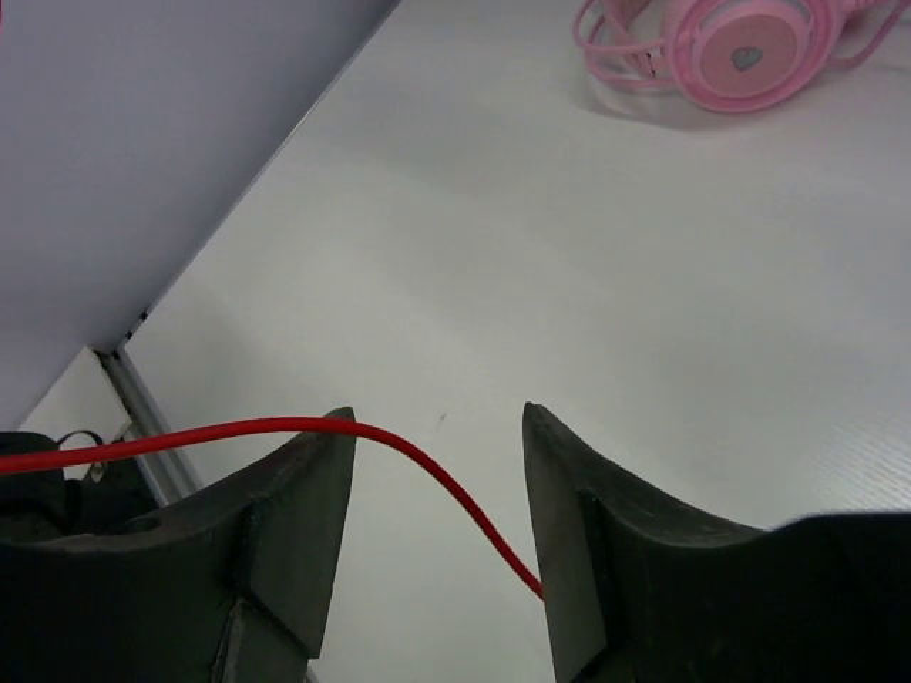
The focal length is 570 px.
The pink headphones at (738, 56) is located 0.329 meters from the end effector's fingertips.
